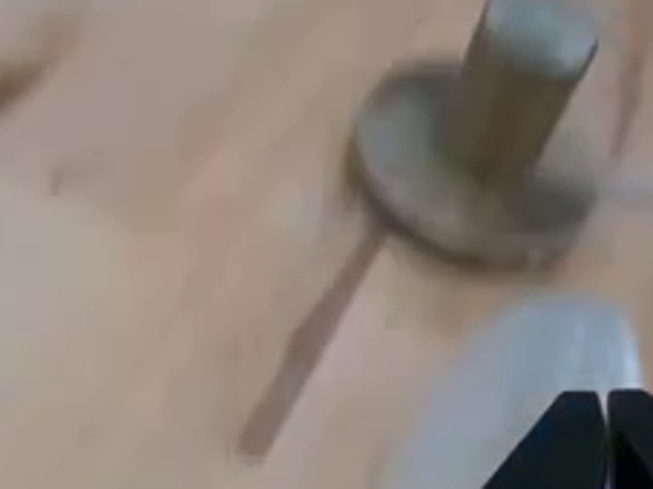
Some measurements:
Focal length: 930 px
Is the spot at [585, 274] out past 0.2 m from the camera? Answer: Yes
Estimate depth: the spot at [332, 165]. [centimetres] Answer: 34.4 cm
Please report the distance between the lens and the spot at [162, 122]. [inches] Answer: 13.4 in
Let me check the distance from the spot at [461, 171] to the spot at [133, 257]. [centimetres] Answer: 11.7 cm
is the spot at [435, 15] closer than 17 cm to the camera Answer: No
